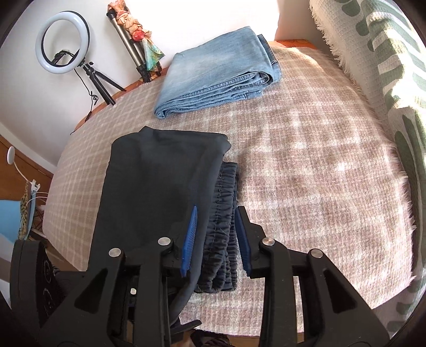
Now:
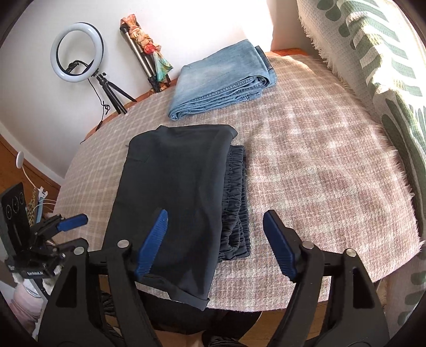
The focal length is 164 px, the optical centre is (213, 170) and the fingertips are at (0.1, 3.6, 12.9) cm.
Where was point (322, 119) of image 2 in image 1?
[331, 131]
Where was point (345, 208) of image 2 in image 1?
[344, 244]
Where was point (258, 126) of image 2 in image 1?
[257, 134]
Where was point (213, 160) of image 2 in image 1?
[201, 183]
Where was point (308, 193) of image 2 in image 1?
[307, 226]
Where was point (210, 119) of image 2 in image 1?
[201, 120]
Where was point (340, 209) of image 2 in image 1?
[339, 246]
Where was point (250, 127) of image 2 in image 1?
[246, 135]
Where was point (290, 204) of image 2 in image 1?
[285, 238]
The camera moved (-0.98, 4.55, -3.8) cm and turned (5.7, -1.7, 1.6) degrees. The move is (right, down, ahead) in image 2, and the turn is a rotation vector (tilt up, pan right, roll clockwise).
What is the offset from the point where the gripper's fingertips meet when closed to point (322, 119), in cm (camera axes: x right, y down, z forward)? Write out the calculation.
Match in image 1: (331, 131)
Lens distortion: too large to triangulate
Depth: about 22.9 cm
Right of the camera: about 19.0 cm
Down from the camera: about -8.9 cm
Offset = (right, down, depth) - fingertips = (19.0, -8.9, 22.9) - (0.1, 3.6, 12.9) = (18.9, -12.5, 10.0) cm
Between the fingers? no
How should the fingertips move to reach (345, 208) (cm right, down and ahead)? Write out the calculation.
Match in image 1: (344, 244)
Lens distortion: too large to triangulate
Depth: about 14.9 cm
Right of the camera: about 16.3 cm
Down from the camera: about 4.6 cm
Offset = (right, down, depth) - fingertips = (16.3, 4.6, 14.9) - (0.1, 3.6, 12.9) = (16.2, 1.0, 2.0) cm
Between the fingers? no
